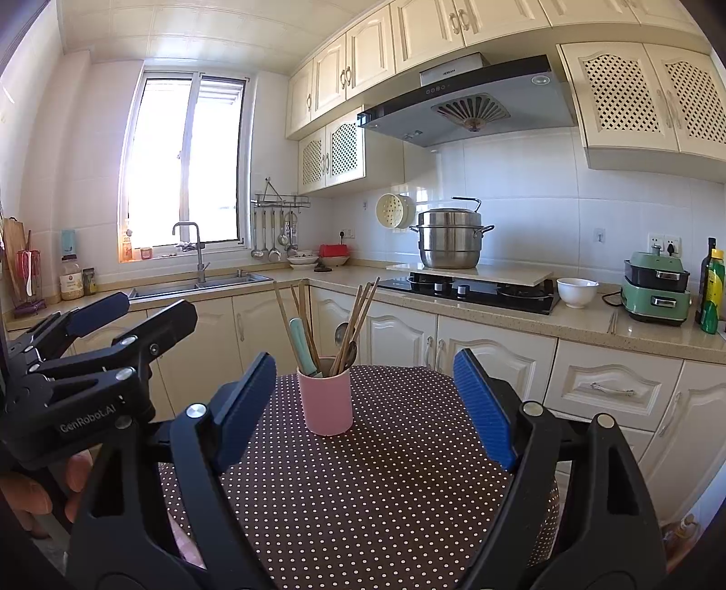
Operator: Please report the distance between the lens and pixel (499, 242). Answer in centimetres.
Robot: 125.6 cm
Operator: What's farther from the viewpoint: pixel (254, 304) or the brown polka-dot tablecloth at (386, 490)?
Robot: Pixel (254, 304)
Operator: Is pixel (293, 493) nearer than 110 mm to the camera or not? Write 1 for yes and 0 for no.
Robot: 0
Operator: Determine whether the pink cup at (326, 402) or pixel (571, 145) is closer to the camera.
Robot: The pink cup at (326, 402)
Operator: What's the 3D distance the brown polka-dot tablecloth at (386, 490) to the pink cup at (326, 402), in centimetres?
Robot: 16.2 cm
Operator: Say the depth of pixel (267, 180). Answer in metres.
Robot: 1.848 m
